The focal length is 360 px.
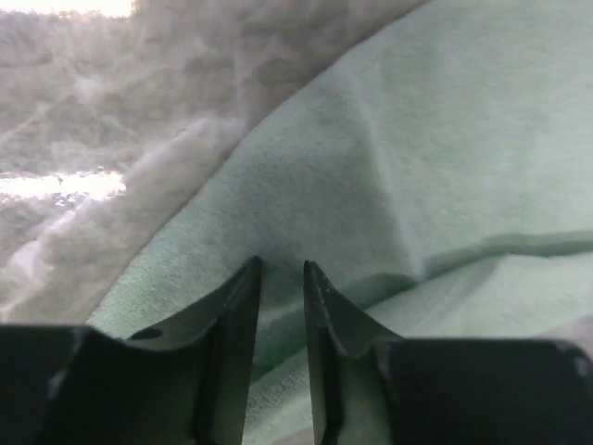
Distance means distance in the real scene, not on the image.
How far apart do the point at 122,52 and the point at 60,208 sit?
0.056 metres

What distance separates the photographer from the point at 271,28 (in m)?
0.115

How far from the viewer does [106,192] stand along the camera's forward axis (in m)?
0.124

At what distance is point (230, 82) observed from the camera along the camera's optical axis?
0.119 metres

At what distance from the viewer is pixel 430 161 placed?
0.500 feet

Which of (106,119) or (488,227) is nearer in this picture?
(106,119)

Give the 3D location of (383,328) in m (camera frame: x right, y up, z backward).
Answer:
(0.020, -0.023, -0.080)

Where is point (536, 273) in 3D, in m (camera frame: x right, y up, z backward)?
(0.137, -0.027, -0.204)

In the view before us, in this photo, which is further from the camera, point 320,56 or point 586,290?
point 586,290

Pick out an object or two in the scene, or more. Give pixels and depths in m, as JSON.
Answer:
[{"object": "towel", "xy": [435, 158], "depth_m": 0.152}]

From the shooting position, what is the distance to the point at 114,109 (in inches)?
4.50

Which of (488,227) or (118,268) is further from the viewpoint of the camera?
(488,227)

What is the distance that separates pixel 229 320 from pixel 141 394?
0.132 feet

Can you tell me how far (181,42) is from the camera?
0.363 ft

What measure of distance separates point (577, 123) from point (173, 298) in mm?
194

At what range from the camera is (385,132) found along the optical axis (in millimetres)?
141

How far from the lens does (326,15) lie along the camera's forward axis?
0.118 m
